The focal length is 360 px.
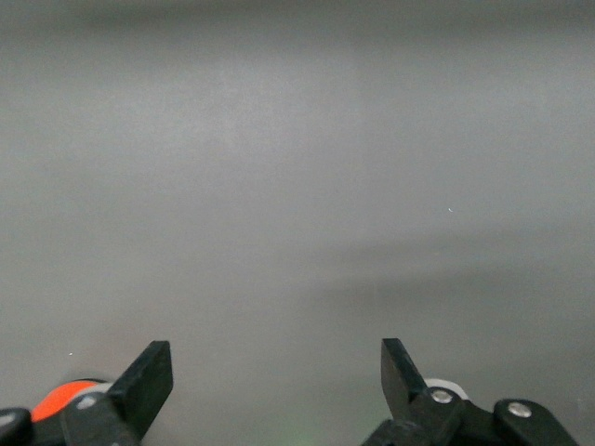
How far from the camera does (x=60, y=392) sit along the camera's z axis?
2.051 ft

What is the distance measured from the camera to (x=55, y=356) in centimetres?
65.6

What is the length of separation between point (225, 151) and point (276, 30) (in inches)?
8.03

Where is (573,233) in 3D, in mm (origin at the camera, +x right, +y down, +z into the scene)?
(459, 11, 601)

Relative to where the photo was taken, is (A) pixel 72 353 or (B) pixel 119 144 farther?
(A) pixel 72 353

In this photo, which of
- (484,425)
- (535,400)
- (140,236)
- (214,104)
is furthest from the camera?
(535,400)

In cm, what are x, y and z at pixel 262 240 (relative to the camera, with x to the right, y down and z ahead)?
(-6.4, 2.2, 61.2)

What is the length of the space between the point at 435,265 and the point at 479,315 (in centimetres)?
12.3

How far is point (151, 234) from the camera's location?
0.61 meters

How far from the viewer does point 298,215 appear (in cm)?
60.3

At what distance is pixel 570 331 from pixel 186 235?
2.271 feet

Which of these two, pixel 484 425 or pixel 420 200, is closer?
pixel 484 425

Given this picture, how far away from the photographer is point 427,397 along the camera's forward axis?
0.11 meters

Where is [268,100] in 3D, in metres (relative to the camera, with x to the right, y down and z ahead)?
(-0.051, -0.201, 0.572)

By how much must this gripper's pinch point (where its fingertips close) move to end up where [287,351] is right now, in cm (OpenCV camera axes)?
(-1.2, 16.2, 48.3)

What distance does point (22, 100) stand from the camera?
1.898 feet

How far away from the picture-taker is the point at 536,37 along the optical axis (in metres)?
0.55

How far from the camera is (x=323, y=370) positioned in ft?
2.14

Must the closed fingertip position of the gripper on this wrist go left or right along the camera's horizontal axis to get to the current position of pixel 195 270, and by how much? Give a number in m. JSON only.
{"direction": "left", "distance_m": 0.171}

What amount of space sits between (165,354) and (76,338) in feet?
2.04

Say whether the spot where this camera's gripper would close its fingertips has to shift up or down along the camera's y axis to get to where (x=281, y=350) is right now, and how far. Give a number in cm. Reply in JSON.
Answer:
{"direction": "down", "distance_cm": 16.0}

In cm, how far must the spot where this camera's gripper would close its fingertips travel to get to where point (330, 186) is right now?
45.3

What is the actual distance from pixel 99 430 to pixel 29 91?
0.68 meters

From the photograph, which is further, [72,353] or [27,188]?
[72,353]

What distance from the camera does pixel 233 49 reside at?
1.837ft

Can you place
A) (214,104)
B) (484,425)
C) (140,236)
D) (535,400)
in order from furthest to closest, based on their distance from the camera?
(535,400) > (140,236) > (214,104) > (484,425)

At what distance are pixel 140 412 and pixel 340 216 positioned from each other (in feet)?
1.64
